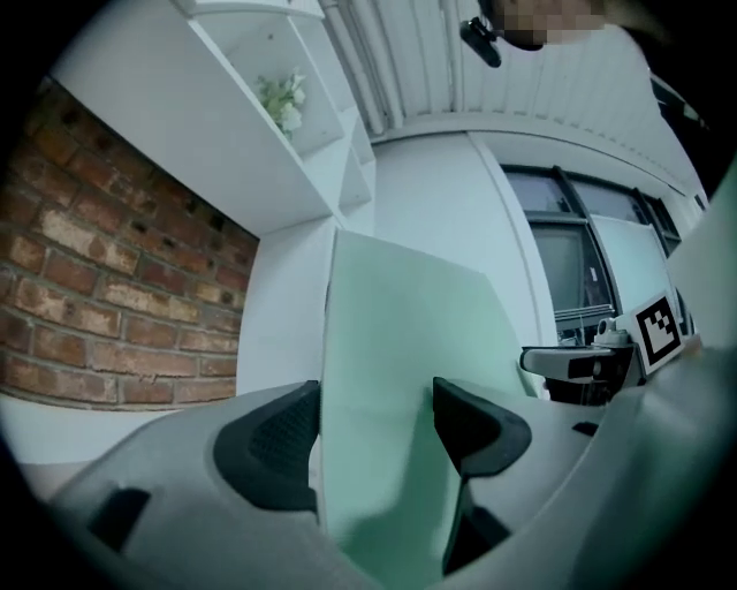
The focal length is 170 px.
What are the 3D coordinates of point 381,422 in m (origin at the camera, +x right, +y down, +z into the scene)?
(0.004, 0.066, 0.079)

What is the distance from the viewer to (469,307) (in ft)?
0.46

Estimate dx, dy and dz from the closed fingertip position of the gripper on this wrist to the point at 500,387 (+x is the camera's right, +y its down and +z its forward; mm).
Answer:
(91, 18, 0)

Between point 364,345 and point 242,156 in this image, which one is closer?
point 364,345

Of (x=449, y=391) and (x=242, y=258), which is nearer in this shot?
(x=449, y=391)

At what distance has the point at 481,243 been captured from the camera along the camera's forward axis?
82.4cm

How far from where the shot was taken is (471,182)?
951mm

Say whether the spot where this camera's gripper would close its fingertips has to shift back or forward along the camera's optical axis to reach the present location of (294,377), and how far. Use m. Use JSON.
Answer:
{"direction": "forward", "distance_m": 0.162}

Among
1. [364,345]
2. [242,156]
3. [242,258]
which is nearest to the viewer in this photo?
[364,345]

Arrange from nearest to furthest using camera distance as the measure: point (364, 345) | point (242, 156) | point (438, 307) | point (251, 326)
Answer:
point (364, 345), point (438, 307), point (242, 156), point (251, 326)

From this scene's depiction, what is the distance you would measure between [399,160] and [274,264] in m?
1.35

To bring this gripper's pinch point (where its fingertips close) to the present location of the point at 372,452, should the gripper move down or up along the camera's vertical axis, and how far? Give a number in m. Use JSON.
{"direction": "down", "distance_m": 0.024}

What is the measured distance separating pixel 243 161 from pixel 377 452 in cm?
39.2

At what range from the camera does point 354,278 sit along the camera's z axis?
0.12m

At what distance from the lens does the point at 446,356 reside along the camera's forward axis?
0.11m

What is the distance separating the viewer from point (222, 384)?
1.077 ft

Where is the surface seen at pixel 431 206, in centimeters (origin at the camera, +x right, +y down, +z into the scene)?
(34.4, -54.2, 96.1)

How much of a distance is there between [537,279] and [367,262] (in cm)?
101.4

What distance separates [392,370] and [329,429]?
46 millimetres

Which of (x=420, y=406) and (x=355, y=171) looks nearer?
(x=420, y=406)

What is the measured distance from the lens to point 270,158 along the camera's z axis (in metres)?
0.21

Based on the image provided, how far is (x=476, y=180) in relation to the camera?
0.95 m

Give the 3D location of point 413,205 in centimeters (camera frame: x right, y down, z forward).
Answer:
(24.4, -56.0, 99.3)

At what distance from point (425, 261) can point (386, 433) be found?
0.443 ft

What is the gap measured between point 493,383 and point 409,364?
0.243 feet

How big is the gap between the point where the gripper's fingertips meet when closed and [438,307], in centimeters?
6.3

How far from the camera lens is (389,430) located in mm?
78
